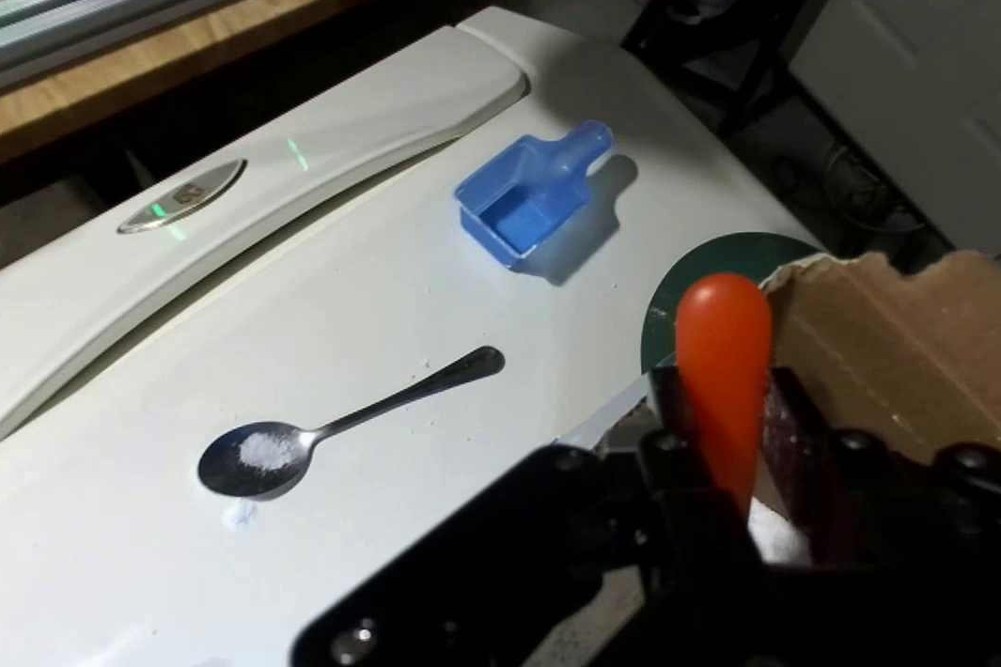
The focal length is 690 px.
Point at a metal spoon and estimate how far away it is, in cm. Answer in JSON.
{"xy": [255, 461], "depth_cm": 37.8}
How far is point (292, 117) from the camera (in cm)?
53.2
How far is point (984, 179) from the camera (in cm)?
153.7
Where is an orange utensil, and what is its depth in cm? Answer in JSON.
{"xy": [723, 320], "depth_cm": 15.3}
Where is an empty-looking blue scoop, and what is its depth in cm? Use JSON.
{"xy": [526, 191], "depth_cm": 49.0}
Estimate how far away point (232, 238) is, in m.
0.434
